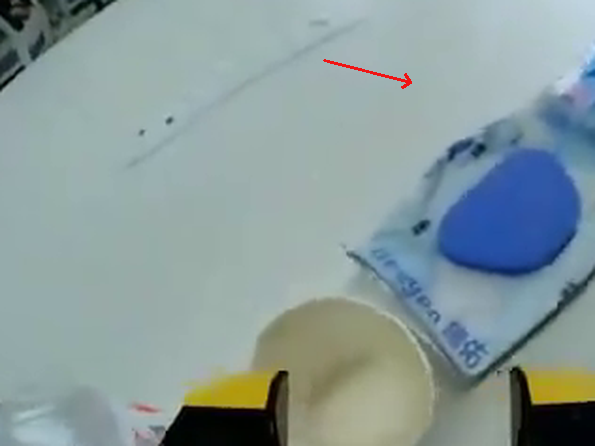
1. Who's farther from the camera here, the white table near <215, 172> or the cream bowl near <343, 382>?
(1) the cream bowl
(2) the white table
(2) the white table
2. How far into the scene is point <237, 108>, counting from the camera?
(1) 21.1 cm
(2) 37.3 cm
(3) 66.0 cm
(2) 37.3 cm
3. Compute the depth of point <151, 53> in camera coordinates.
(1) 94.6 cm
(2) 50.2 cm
(2) 50.2 cm
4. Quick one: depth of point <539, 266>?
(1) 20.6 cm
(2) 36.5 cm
(1) 20.6 cm
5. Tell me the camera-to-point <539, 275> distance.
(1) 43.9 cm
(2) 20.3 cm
(2) 20.3 cm
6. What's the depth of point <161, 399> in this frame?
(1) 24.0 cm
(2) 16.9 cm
(1) 24.0 cm
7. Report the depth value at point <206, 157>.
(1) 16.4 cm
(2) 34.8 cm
(2) 34.8 cm
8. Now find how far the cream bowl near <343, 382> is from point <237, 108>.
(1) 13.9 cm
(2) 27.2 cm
(2) 27.2 cm
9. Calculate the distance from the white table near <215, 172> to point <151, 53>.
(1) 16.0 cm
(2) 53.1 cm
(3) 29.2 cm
(3) 29.2 cm
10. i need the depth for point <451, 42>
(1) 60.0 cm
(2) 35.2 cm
(2) 35.2 cm
